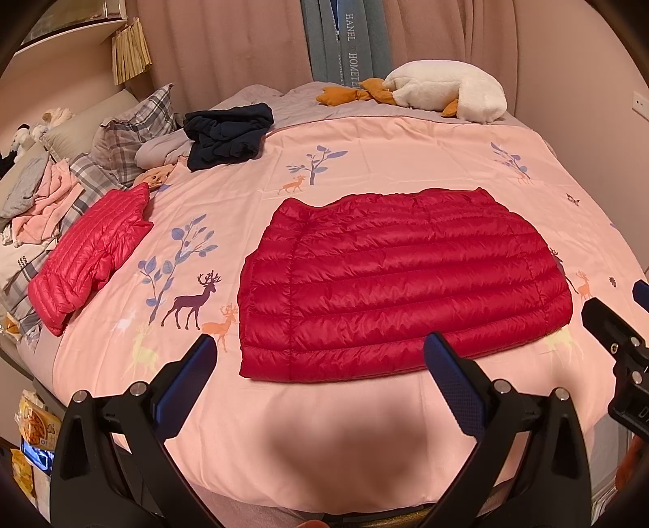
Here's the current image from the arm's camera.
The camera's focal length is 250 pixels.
Question: Is distance camera to the spot at pixel (x=454, y=297) smaller than 50 centimeters? Yes or no?
Answer: yes

Question: How far does the spot at pixel (x=191, y=101) lie from the point of view of this shot, in cm?
Answer: The spot at pixel (x=191, y=101) lies at roughly 118.0 centimeters from the camera.

Question: Tell me the distance from the viewpoint to the spot at pixel (x=349, y=55). I need it in cm.
Answer: The distance from the camera to the spot at pixel (x=349, y=55) comes out to 103.3 centimeters.

Question: Tell me if the spot at pixel (x=254, y=100) is nearer to the camera than 60 centimeters. Yes or no?
Answer: no

Question: What's the distance to the spot at pixel (x=359, y=60) from the camera position, in cm?
Answer: From the look of it, the spot at pixel (x=359, y=60) is 104.9 centimeters from the camera.

